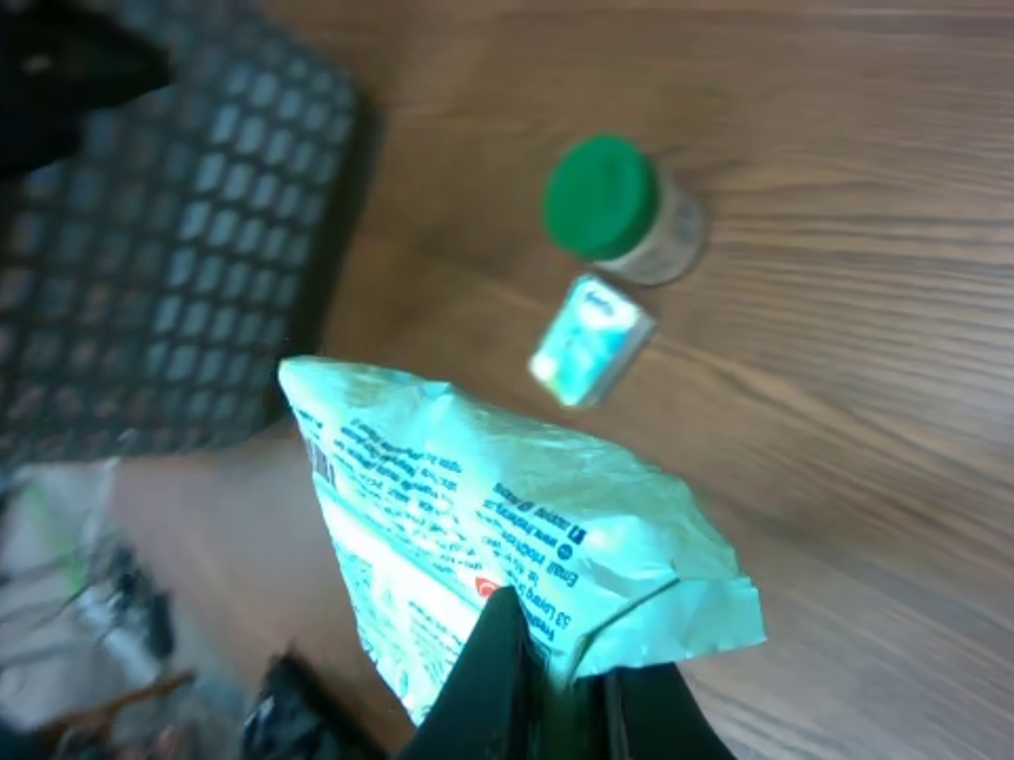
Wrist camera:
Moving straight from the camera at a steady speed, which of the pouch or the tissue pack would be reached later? the tissue pack
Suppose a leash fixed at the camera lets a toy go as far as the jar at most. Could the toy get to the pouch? yes
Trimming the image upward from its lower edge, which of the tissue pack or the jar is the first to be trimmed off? the tissue pack
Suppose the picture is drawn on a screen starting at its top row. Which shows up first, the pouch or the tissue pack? the tissue pack
